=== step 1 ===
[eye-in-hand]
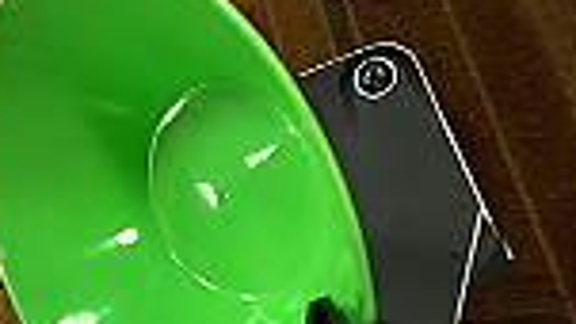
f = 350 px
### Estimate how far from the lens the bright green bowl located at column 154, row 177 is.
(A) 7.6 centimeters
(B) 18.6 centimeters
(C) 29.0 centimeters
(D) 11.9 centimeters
B

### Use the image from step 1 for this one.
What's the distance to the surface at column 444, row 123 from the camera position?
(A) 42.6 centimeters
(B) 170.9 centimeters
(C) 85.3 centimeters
A

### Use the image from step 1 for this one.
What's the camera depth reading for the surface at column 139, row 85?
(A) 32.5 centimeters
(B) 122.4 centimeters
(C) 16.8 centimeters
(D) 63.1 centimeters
C

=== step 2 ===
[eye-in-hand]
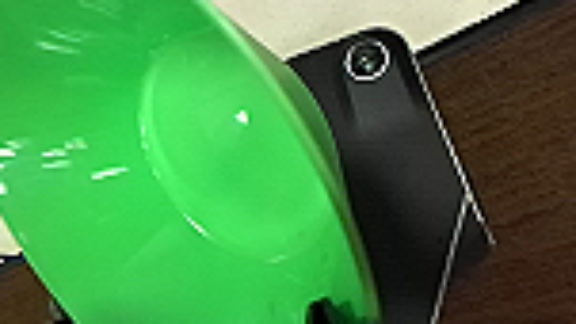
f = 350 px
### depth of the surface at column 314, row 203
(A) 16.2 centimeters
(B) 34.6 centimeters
A

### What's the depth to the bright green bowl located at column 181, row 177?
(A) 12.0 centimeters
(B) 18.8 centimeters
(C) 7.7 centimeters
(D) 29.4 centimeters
B

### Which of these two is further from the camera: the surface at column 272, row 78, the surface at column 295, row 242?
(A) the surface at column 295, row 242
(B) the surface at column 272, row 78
A

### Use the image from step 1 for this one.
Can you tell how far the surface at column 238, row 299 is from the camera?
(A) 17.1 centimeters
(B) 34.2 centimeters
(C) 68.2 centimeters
A

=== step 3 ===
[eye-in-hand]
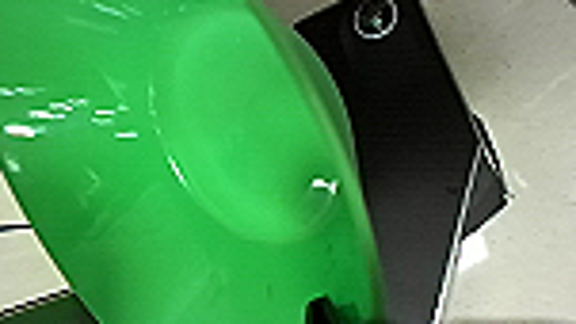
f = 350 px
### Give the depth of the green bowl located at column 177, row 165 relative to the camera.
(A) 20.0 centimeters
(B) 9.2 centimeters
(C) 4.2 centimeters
A

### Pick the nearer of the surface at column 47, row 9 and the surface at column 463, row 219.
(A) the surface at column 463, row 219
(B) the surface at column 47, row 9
B

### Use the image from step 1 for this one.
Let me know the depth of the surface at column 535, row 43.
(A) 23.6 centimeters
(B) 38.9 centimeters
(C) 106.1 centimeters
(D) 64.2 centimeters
D

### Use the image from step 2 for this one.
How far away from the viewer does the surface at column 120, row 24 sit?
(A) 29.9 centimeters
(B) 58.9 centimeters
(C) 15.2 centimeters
C

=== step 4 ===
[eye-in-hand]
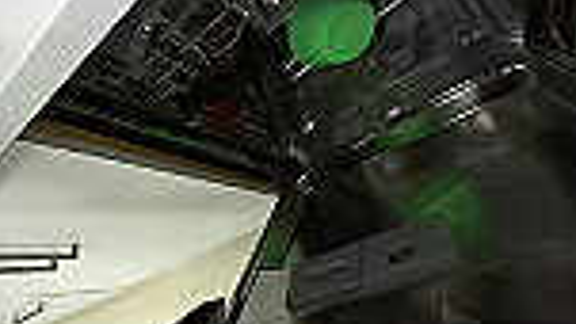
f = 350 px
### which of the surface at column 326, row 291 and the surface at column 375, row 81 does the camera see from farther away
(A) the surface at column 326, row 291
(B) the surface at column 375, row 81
B

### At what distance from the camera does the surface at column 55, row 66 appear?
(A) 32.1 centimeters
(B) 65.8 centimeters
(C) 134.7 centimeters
A

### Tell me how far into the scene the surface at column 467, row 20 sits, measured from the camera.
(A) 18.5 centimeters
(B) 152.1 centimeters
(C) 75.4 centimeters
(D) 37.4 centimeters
C

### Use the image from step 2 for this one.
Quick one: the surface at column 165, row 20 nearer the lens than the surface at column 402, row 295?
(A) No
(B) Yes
B

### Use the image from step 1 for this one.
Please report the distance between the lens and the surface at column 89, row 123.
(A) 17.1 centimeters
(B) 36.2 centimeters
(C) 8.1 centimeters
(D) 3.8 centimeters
A

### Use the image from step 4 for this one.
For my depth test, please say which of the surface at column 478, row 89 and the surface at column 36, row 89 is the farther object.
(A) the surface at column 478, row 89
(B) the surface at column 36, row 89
A

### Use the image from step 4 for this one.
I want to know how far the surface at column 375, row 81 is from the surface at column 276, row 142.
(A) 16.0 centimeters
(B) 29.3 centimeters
B

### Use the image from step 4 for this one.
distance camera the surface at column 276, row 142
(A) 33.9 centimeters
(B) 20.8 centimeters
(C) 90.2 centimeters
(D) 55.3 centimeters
C

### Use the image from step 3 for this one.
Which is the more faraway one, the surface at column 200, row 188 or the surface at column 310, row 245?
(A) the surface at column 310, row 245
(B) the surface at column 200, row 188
B

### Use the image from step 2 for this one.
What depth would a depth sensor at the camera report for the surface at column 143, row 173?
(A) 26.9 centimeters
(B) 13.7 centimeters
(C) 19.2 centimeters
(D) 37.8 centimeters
C

